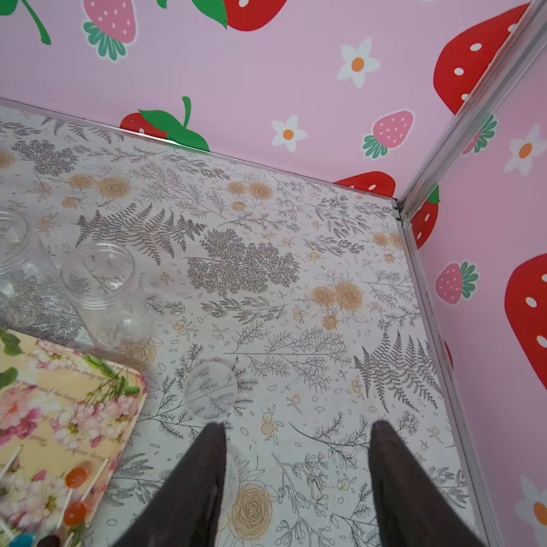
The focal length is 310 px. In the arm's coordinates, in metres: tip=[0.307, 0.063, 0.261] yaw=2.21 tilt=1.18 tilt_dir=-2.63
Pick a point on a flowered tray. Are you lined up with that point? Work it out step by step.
Flowered tray: pixel (64, 407)
Spot straight below the gripper: (218, 507)
Error right in the image ~ -0.152 m
Error up in the image ~ 0.064 m
Image right, in the arm's axes = (cos(yaw), sin(yaw)) = (cos(2.21), sin(2.21)) = (-0.597, 0.803)
Image up, in the arm's axes = (-sin(yaw), cos(yaw)) = (-0.803, -0.597)
Move = error right * image right + error up * image up = -0.152 * (-0.597, 0.803) + 0.064 * (-0.803, -0.597) = (0.039, -0.160) m
Target = tip + move = (0.307, 0.063) + (0.039, -0.160) = (0.346, -0.097) m
Length of the move = sqrt(0.039**2 + (-0.160)**2) = 0.165 m
Lined up (within 0.02 m)? 0.165 >= 0.02, so no
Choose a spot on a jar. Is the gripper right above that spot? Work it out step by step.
Jar: pixel (100, 280)
Spot straight below the gripper: (218, 507)
Error right in the image ~ -0.124 m
Error up in the image ~ 0.125 m
Image right, in the arm's axes = (cos(yaw), sin(yaw)) = (cos(2.21), sin(2.21)) = (-0.597, 0.803)
Image up, in the arm's axes = (-sin(yaw), cos(yaw)) = (-0.803, -0.597)
Move = error right * image right + error up * image up = -0.124 * (-0.597, 0.803) + 0.125 * (-0.803, -0.597) = (-0.026, -0.174) m
Target = tip + move = (0.307, 0.063) + (-0.026, -0.174) = (0.281, -0.111) m
Length of the move = sqrt((-0.026)**2 + (-0.174)**2) = 0.176 m
Lined up (within 0.02 m)? 0.176 >= 0.02, so no
